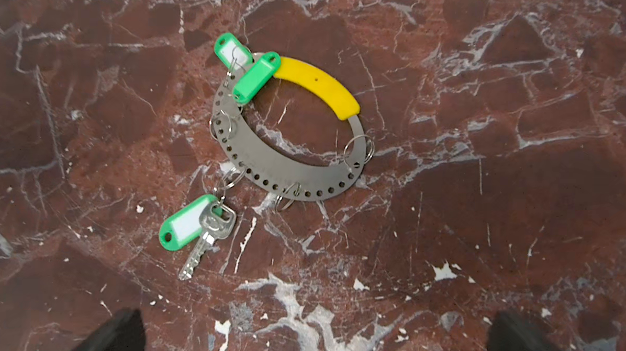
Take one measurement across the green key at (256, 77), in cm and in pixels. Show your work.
True span ≈ 4.8 cm
Edges: (236, 99), (278, 54)
Apparent span = √((278 - 236)² + (99 - 54)²) = 62 px
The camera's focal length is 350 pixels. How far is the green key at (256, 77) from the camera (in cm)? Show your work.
Distance = focal length · true span / apparent span = 350 · 4.8 / 62 = 27.1 cm
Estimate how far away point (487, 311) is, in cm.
19.3
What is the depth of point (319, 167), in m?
0.25
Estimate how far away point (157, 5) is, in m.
0.36
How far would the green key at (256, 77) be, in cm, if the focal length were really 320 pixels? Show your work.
Distance = focal length · true span / apparent span = 320 · 4.8 / 62 = 24.8 cm
